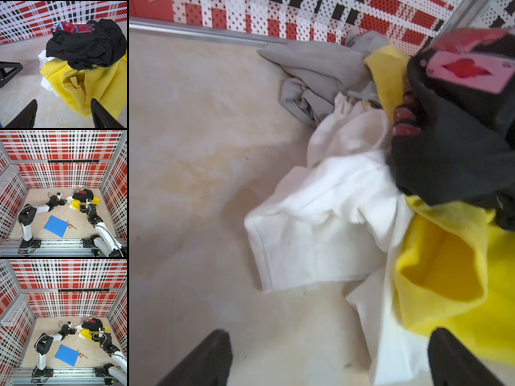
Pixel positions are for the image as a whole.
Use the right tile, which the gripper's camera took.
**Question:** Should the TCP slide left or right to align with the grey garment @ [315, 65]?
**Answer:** Left.

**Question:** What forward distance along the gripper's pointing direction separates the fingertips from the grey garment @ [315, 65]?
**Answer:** 0.261 meters.

